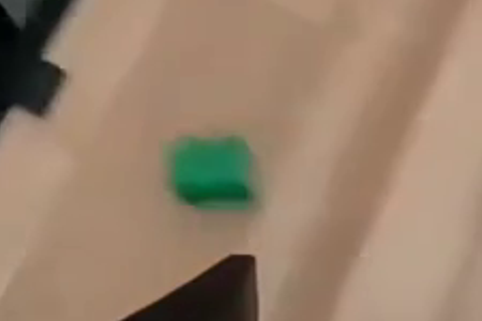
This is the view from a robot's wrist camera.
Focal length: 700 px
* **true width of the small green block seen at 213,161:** 32 mm
